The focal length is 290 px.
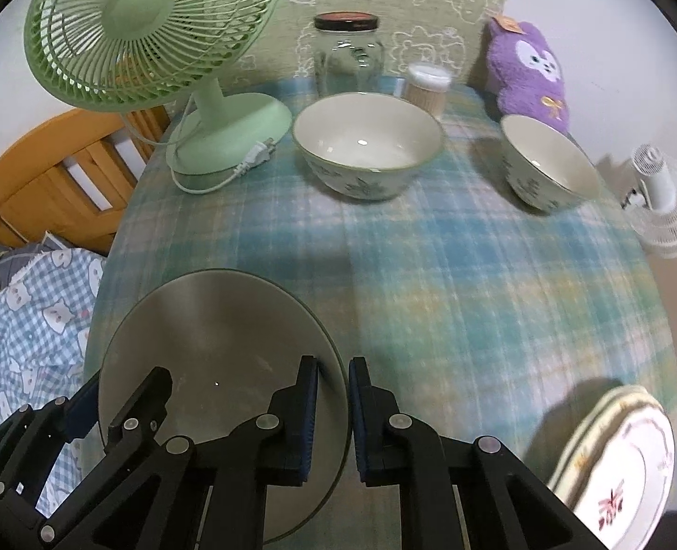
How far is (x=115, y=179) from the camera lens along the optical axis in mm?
445

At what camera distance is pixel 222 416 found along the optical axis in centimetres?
14.4

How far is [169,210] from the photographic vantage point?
0.27 m

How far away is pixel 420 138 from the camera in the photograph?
229mm

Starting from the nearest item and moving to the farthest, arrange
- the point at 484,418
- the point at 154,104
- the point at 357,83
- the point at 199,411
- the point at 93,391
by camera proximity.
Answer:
the point at 93,391 → the point at 199,411 → the point at 484,418 → the point at 154,104 → the point at 357,83

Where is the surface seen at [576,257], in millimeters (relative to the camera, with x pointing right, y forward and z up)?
(259, 235, 24)

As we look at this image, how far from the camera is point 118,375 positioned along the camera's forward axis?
0.11 meters

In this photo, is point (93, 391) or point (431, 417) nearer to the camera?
point (93, 391)

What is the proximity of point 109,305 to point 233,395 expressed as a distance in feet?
0.58

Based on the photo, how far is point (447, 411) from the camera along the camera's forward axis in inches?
6.87

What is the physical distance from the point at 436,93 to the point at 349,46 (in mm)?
122

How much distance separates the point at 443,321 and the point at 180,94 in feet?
0.99

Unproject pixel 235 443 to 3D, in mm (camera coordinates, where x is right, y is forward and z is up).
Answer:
(-27, 64, -45)

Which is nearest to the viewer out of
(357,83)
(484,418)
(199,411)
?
(199,411)

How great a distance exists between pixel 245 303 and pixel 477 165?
0.30 metres

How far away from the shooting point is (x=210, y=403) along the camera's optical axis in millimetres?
145

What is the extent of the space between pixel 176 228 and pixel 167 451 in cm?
24.9

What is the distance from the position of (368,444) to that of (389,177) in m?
0.17

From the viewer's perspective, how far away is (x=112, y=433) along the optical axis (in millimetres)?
74

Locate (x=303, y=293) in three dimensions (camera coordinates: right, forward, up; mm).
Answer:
(-27, 219, -14)

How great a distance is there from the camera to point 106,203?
1.673 ft

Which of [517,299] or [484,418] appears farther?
[517,299]

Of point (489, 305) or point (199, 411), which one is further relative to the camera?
point (489, 305)
